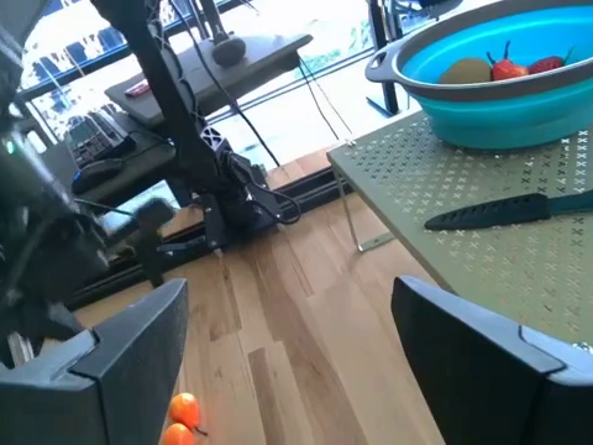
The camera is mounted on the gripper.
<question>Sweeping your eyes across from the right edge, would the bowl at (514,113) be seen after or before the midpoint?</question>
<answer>before</answer>
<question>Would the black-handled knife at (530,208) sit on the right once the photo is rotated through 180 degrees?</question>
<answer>no</answer>
